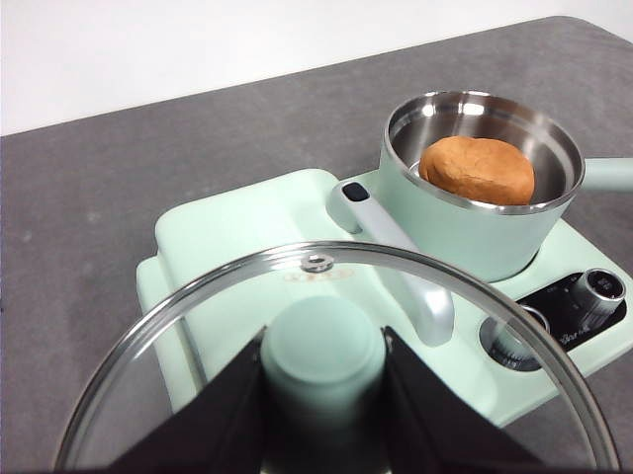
### Given the spot at pixel <456, 157> and the spot at pixel <219, 349>, return the one farther from the camera.
A) the spot at pixel <219, 349> B) the spot at pixel <456, 157>
B) the spot at pixel <456, 157>

### At what distance from the camera does the potato near <477, 168> appear?
A) 244 mm B) 505 mm C) 170 mm D) 351 mm
D) 351 mm

### Which is closest to the camera between the spot at pixel <581, 136> and the spot at pixel <150, 286>?
A) the spot at pixel <581, 136> B) the spot at pixel <150, 286>
B) the spot at pixel <150, 286>

### Let me know the depth of the spot at pixel <555, 430>.
A) 346 mm B) 681 mm
A) 346 mm

### What's the camera's distance to the spot at pixel <471, 46>?
A) 257 mm B) 800 mm C) 548 mm D) 375 mm
B) 800 mm

### How far away does the spot at pixel <41, 97> sit from the point where this was shot?
A) 273 mm B) 562 mm
B) 562 mm

### distance from the potato near <477, 168> to the spot at pixel <581, 136>?
A) 373 mm B) 109 mm C) 201 mm
A) 373 mm

### How far off is the spot at pixel <150, 286> from the spot at pixel <471, 46>?
A) 354 mm B) 1445 mm C) 715 mm D) 175 mm
C) 715 mm

